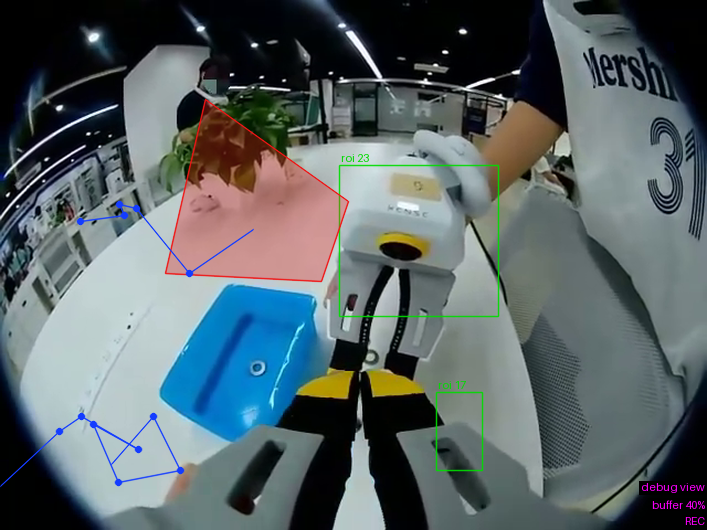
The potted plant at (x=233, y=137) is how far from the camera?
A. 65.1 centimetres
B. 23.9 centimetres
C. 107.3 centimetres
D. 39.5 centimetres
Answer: D. 39.5 centimetres
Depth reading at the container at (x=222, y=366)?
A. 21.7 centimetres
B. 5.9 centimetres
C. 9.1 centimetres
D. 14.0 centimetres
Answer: A. 21.7 centimetres
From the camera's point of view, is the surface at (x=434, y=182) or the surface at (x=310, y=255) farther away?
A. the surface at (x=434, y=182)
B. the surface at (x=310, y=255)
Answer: B. the surface at (x=310, y=255)
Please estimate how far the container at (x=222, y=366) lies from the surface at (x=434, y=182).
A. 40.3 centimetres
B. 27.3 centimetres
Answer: B. 27.3 centimetres
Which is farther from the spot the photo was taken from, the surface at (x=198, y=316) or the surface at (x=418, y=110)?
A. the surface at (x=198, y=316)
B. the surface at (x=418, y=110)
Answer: B. the surface at (x=418, y=110)
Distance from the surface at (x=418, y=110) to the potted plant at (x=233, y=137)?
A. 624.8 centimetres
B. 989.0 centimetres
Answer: A. 624.8 centimetres
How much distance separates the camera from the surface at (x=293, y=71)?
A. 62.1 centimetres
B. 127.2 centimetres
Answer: B. 127.2 centimetres
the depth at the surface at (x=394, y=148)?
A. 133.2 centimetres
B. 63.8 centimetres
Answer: A. 133.2 centimetres
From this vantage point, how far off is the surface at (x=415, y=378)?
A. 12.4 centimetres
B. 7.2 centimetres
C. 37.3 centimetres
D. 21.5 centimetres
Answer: D. 21.5 centimetres
